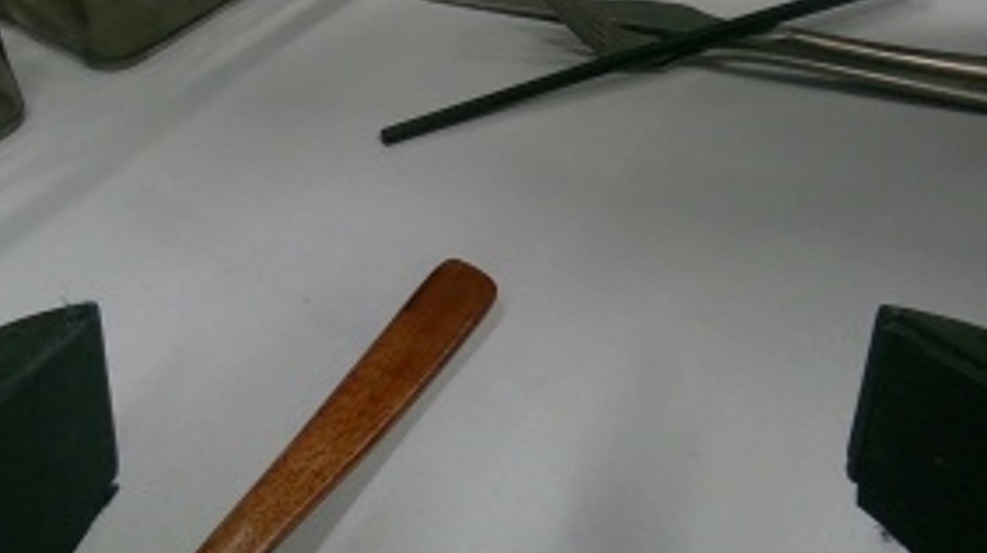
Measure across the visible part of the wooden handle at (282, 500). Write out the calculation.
True size ≈ 1.1 cm
Edges: (259, 479), (303, 519)
Apparent size = √((303 − 259)² + (519 − 479)²) = 59 px
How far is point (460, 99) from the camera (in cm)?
23.0
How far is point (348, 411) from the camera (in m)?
0.15
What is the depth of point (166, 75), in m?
0.23
